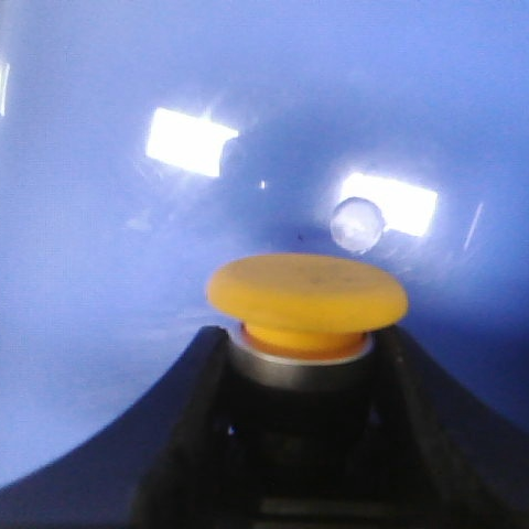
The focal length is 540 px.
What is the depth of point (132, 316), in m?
0.157
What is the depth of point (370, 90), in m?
0.144
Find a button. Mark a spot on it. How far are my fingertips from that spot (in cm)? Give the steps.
Where the fingertips would meet: pixel (299, 397), depth ≈ 11.6 cm
Button: pixel (306, 303), depth ≈ 9.8 cm
Ahead = object depth - fingertip depth = 9.8 - 11.6 = -1.8 cm
Right of the fingertips ≈ 0.1 cm
Down from the fingertips ≈ -2.2 cm
Straight-line distance = √(ahead² + right² + down²) = √((-1.8)² + 0.1² + (-2.2)²) = 2.8 cm
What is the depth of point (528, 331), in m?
0.151
